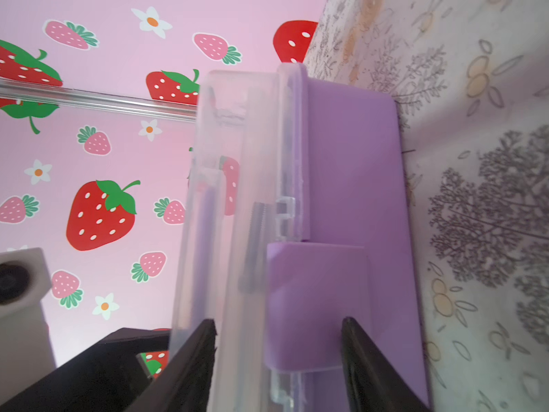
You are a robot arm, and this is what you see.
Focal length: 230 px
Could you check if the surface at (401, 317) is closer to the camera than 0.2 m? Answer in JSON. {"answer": true}
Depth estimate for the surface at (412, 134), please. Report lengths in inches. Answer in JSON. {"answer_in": 5.4}
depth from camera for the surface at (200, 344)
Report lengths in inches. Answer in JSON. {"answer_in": 3.2}
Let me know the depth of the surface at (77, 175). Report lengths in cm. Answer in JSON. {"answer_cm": 64.8}
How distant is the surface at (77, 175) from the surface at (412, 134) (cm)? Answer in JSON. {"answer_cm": 81.2}
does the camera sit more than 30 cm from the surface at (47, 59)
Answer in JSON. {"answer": true}
